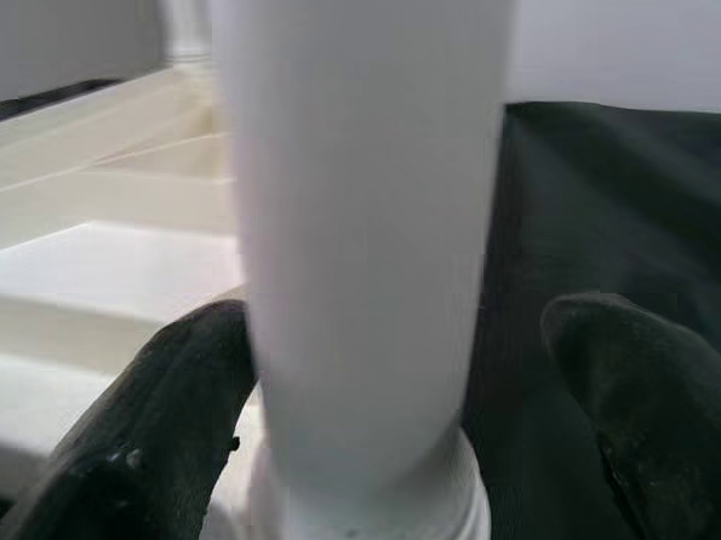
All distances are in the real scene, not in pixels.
Say how far the spot at (465, 225) is from the spot at (478, 143). No need to be exact.
Approximately 11 millimetres.

So is the spot at (187, 451) further from the camera than 30 millimetres, would you say?
Yes

In this picture, how far from the camera is the spot at (478, 143)? No need to be exact.
I'd estimate 62 millimetres.

The spot at (167, 483) — depth? No need to be exact.
It's roughly 62 millimetres from the lens.

What's the distance from my viewpoint to the spot at (587, 358)? No need to be exact.
Somewhere near 85 millimetres.

